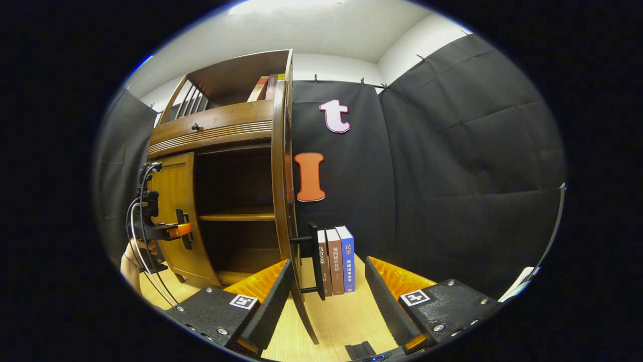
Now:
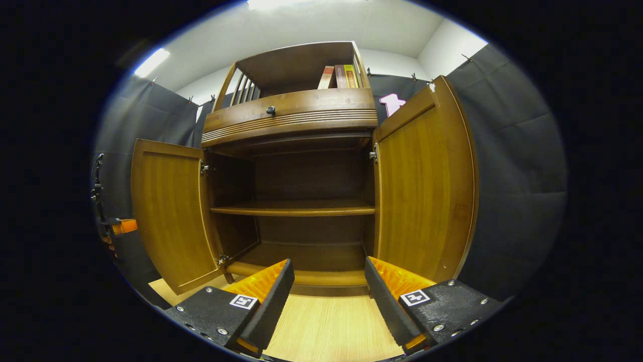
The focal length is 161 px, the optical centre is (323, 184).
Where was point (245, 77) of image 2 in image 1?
[194, 88]
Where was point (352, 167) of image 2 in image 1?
hidden
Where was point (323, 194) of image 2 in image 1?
[253, 201]
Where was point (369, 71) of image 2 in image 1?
[317, 78]
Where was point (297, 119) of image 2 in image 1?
[213, 134]
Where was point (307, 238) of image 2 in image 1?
[244, 244]
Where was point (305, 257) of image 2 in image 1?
[240, 262]
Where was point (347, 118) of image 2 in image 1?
[252, 131]
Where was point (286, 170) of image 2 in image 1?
[220, 179]
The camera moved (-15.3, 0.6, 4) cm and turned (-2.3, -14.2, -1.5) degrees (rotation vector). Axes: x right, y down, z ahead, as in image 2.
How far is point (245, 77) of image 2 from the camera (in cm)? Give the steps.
In image 1: (194, 88)
Lens distortion: too large to triangulate
Depth by eye ≈ 66.8 cm
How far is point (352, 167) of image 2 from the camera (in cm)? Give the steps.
In image 1: hidden, so can't triangulate
Depth by eye ≈ 72.5 cm
